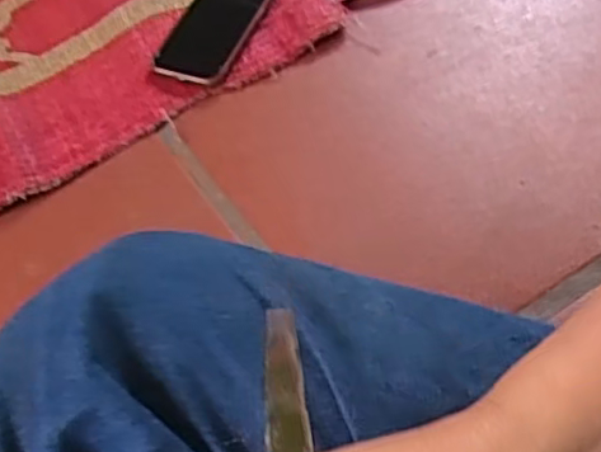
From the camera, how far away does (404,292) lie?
1.335 ft

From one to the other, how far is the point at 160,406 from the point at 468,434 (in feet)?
0.436

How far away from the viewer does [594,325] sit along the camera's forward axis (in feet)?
1.018

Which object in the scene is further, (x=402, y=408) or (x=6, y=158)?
(x=6, y=158)

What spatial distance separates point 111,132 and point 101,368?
0.449 metres

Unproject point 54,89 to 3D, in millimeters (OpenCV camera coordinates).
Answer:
(-240, -133, 794)

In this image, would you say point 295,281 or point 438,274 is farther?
point 438,274

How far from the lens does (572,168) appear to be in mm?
723

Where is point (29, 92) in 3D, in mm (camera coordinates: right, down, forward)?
(-263, -130, 792)

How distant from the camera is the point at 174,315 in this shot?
0.355 meters

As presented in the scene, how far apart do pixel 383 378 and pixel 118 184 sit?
423 millimetres

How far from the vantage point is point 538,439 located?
0.281m

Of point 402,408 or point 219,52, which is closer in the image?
point 402,408

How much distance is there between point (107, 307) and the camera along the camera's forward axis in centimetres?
35.3

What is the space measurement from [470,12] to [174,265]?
0.601m

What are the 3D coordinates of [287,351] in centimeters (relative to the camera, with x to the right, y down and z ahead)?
(-0.4, 4.5, 28.8)

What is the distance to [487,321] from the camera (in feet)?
1.309

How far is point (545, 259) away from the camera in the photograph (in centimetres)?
67.1

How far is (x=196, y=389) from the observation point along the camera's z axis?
0.347 metres

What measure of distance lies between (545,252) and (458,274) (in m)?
0.080

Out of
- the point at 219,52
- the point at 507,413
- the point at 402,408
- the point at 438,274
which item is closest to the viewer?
the point at 507,413

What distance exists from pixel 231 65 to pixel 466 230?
0.934 ft

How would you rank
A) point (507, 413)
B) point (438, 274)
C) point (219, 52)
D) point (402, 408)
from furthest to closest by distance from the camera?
1. point (219, 52)
2. point (438, 274)
3. point (402, 408)
4. point (507, 413)
